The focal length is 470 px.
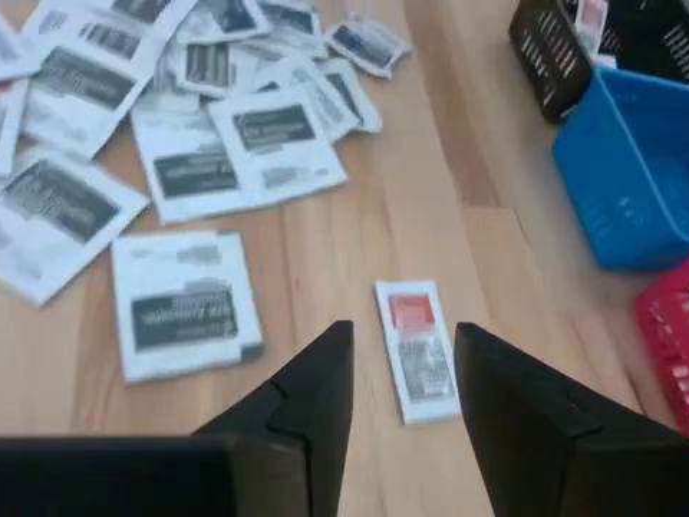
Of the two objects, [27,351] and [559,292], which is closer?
[27,351]

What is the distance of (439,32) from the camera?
0.32 meters

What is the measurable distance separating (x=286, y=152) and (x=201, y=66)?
6.1 centimetres

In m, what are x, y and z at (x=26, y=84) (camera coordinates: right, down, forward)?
(-0.133, -0.073, 0.198)

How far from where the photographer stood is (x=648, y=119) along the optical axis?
30.1 cm

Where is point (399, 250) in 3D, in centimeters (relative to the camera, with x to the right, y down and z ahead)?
(2.7, -0.4, 22.7)

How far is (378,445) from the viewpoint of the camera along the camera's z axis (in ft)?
0.60

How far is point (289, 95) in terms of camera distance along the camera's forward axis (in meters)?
0.24

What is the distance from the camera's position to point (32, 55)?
0.672ft

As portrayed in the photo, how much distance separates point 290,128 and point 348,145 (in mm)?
32

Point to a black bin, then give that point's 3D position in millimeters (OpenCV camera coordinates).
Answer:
(606, 42), at (216, -178, 374)

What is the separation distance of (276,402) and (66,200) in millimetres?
158

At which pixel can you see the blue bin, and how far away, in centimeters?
(678,164), 33.8 centimeters

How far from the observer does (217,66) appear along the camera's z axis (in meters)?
0.24

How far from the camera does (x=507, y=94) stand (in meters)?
0.32

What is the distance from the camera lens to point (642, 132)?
0.31 meters

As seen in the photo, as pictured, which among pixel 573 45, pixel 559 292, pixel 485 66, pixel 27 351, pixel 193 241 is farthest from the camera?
pixel 485 66

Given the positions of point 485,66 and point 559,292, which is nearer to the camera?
point 559,292

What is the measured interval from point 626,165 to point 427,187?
105mm
